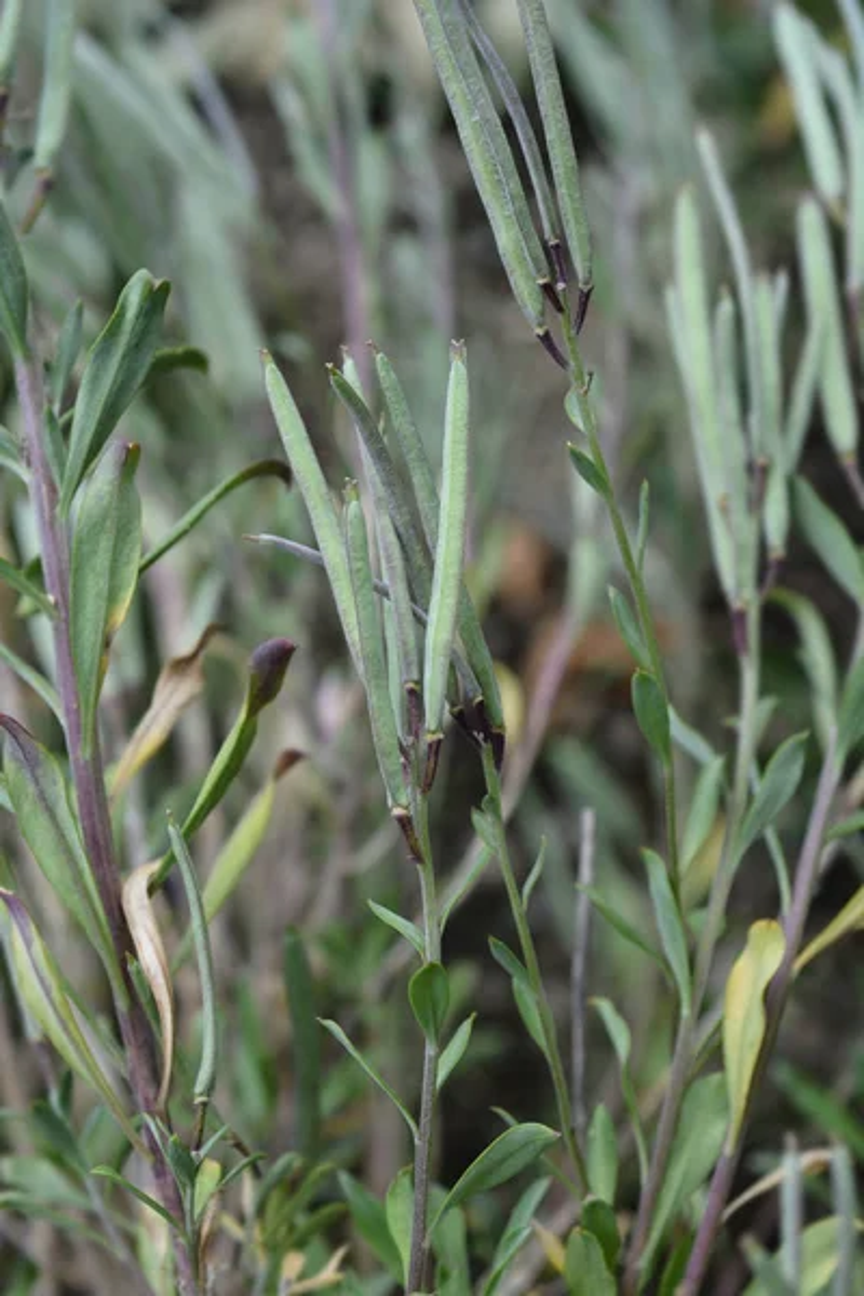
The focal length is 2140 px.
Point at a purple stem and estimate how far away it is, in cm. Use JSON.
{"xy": [772, 1014], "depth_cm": 27.6}
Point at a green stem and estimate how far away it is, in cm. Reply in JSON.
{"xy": [707, 940], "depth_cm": 27.8}
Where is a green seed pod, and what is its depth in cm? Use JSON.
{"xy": [700, 379], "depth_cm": 30.4}
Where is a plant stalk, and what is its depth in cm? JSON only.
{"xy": [93, 787], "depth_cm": 25.4}
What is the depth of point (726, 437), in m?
0.301
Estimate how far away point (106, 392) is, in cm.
25.4
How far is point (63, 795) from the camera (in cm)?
25.3
